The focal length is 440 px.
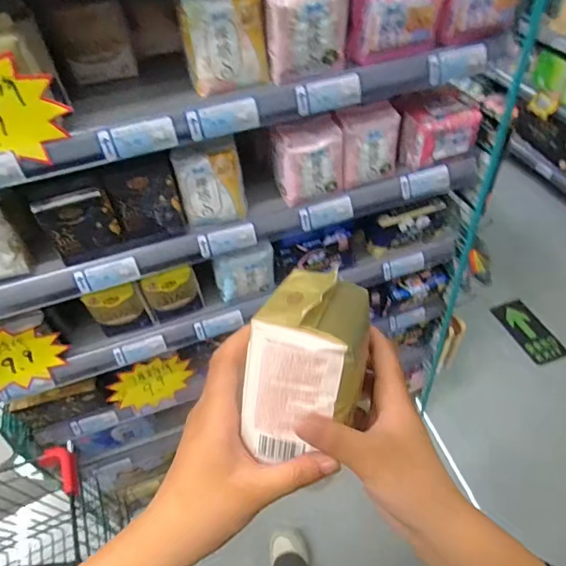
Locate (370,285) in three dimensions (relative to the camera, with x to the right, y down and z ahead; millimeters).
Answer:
(191, 6, 960)

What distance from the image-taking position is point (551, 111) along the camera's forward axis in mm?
2111

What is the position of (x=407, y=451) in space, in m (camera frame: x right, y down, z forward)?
(0.074, 0.100, 0.264)

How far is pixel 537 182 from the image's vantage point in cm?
225.5

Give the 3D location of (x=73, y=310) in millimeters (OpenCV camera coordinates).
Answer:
(-382, 51, 807)

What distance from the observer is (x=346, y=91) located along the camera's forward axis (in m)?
0.616

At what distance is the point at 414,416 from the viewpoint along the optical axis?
28.0 cm

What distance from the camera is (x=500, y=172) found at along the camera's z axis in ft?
7.975

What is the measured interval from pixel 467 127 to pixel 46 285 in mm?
724

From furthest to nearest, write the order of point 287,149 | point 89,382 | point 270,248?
point 89,382 > point 270,248 > point 287,149

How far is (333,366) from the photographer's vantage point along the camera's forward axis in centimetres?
24.1

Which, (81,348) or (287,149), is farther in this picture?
(81,348)

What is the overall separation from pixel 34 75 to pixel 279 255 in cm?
46.0

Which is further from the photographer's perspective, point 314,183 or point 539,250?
point 539,250

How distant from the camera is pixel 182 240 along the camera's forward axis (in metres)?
0.710

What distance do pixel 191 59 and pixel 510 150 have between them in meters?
2.283

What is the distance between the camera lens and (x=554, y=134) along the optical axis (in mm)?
2114

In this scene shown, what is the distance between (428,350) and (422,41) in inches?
35.15

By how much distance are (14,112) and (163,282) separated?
0.343 m

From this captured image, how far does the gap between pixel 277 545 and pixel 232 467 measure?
3.619ft

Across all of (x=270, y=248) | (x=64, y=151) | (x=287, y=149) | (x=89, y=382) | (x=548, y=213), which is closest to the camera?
(x=64, y=151)

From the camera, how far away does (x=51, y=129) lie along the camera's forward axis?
0.525 meters
